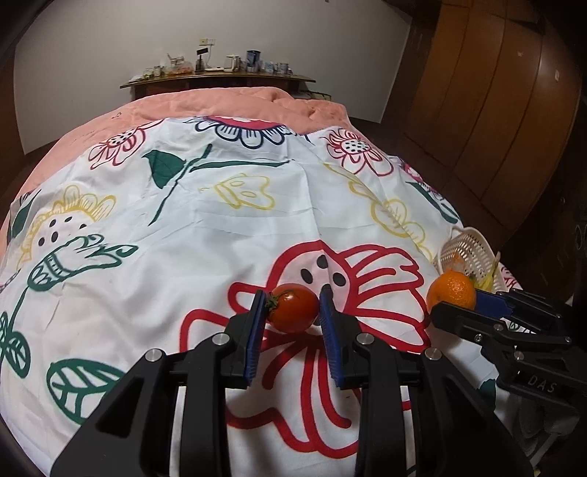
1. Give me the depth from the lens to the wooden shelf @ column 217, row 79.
1.716 meters
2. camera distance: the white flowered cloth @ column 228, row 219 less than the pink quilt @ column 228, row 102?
yes
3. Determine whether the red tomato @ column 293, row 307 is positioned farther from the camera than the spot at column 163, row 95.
no
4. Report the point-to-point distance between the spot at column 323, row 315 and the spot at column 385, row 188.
0.398 meters
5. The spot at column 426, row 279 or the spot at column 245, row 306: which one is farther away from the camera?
the spot at column 426, row 279
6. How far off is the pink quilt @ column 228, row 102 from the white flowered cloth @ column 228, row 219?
0.670 meters
